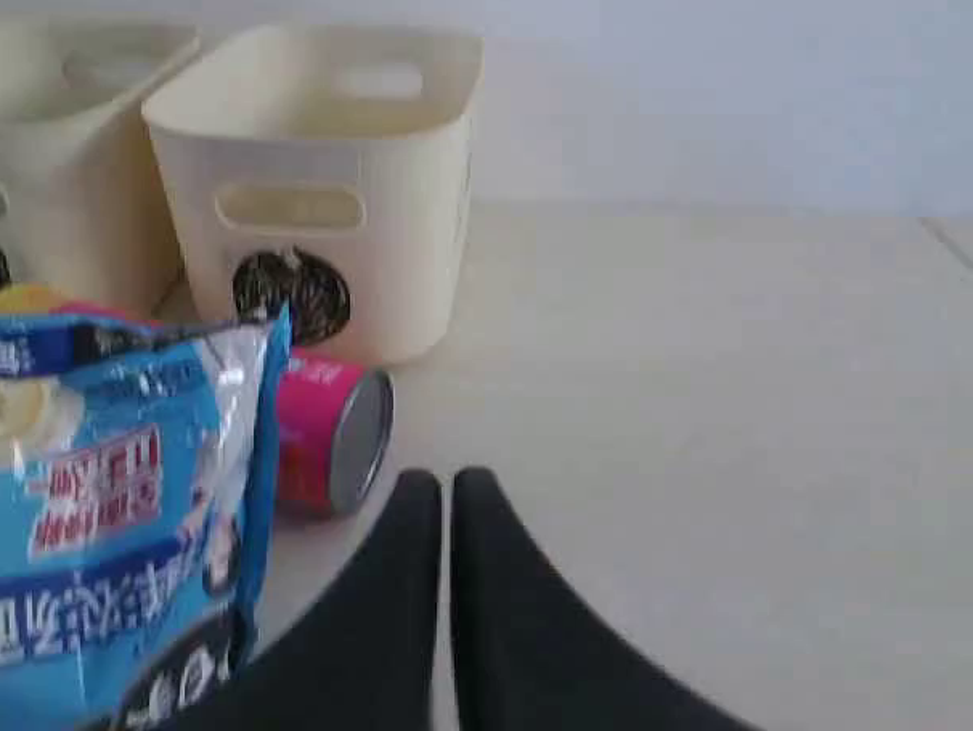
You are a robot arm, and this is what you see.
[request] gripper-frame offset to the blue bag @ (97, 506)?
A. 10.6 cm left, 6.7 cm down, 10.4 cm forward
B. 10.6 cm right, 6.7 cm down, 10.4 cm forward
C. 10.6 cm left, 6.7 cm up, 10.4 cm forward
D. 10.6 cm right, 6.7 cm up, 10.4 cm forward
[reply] A
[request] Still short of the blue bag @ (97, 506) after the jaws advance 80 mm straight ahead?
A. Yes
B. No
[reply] A
